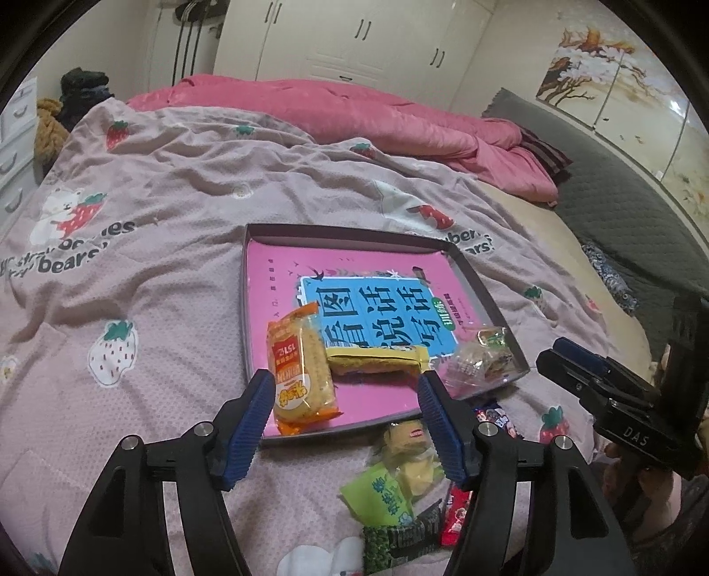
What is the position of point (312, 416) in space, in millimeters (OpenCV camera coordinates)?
(-25, 77, 175)

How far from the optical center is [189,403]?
0.17m

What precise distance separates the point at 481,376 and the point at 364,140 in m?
0.54

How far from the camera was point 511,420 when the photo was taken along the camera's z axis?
0.826 ft

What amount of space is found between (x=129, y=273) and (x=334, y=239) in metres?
0.24

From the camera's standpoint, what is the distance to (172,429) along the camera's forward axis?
0.15 metres

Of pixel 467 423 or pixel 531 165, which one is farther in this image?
pixel 531 165

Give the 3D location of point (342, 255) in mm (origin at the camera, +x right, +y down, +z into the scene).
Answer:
(-8, -59, 335)

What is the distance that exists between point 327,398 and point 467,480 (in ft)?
0.44

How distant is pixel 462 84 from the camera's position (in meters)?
2.03

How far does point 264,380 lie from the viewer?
4.14 inches

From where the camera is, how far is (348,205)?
415 mm

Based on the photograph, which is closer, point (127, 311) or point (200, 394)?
point (200, 394)

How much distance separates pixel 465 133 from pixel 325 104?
0.60 meters

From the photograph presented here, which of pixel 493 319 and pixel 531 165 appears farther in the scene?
pixel 531 165

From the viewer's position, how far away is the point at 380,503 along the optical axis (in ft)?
0.52

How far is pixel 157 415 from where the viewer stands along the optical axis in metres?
0.15

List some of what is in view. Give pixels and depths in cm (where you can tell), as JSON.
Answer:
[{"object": "orange cracker pack", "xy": [301, 368], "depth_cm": 19.1}, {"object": "pink strawberry-print blanket", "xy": [155, 200], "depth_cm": 26.9}, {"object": "yellow bar", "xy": [377, 359], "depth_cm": 22.4}, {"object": "shallow box tray", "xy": [350, 231], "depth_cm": 33.4}, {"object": "clear-wrapped red pastry", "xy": [470, 368]}]
